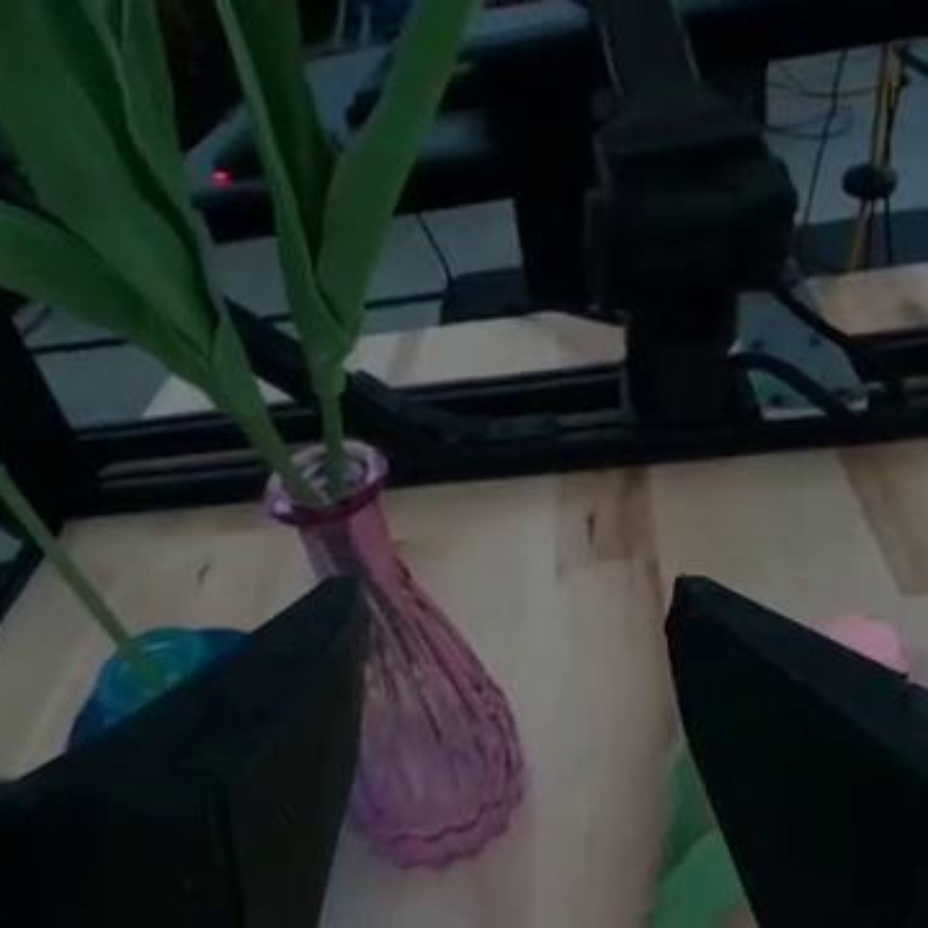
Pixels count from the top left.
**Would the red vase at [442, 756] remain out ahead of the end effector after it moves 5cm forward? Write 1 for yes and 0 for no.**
1

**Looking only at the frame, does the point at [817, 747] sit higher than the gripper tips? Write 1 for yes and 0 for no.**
0

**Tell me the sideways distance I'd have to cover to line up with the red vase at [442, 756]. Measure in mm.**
12mm to the left

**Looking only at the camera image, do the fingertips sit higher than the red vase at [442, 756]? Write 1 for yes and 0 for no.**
1

